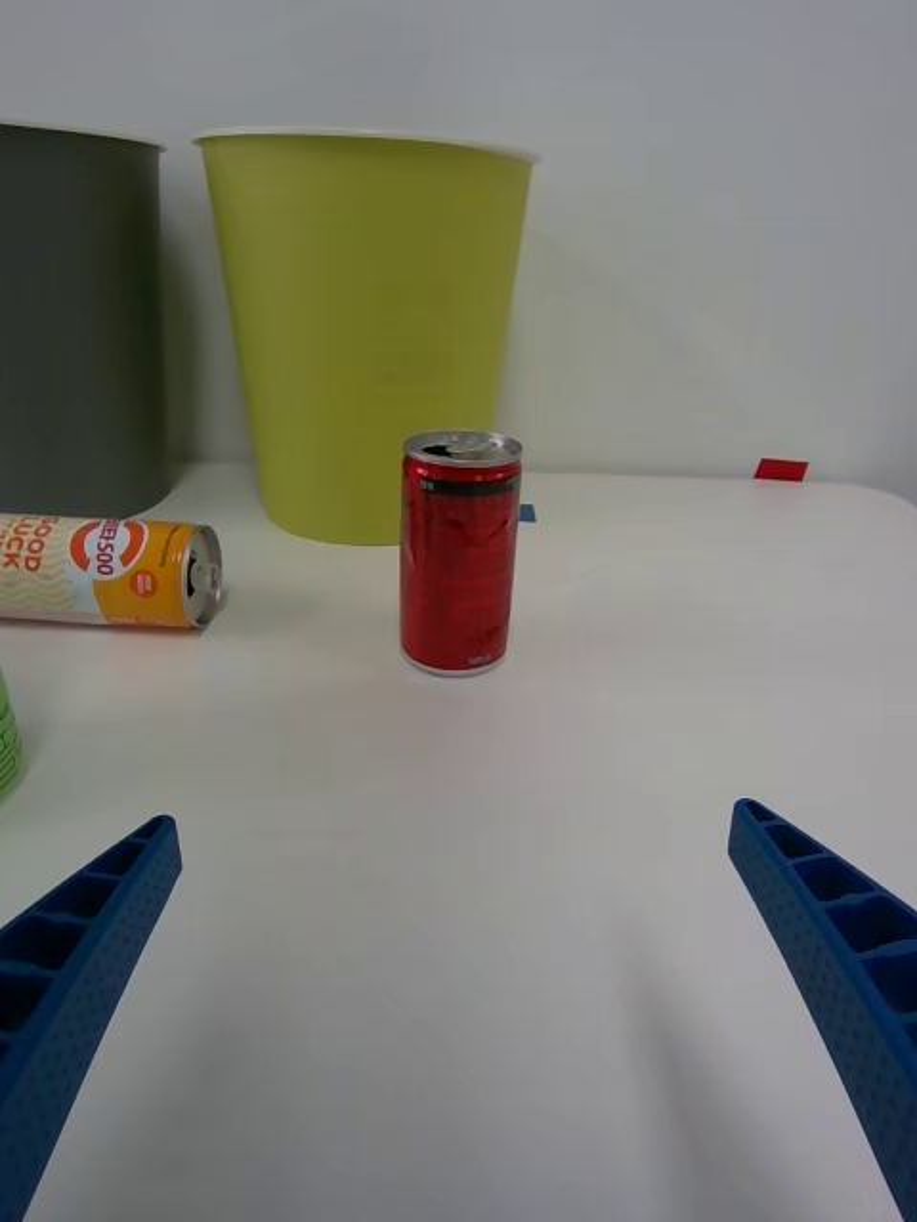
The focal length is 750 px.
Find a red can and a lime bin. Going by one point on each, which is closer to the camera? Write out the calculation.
Red can: at (459, 554), depth ≈ 32.1 cm
Lime bin: at (363, 323), depth ≈ 42.2 cm
Depths: 32.1 < 42.2
Answer: red can
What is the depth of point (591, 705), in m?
0.34
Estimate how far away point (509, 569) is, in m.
0.34
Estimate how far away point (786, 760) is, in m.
0.31
